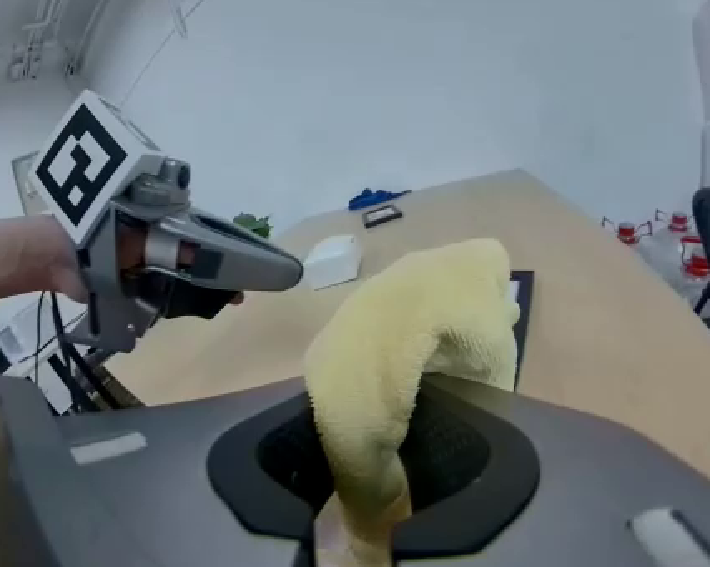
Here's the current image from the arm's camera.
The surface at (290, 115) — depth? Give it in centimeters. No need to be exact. 95
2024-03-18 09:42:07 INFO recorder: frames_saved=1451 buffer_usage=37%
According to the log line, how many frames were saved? The log line states that 1451 frames were saved.
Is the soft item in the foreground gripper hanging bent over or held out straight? Bent over
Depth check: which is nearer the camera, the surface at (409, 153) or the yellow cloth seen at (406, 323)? yellow cloth seen at (406, 323)
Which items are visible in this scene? The scene shows a yellow cloth, a hand-held gripper with a black and white marker, a wooden-toned table, a white object, a blue item, a small dark-framed object, a green plant and plastic bottles with red caps.
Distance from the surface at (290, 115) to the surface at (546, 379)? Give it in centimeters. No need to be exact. 122
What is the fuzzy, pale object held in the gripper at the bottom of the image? A yellow cloth
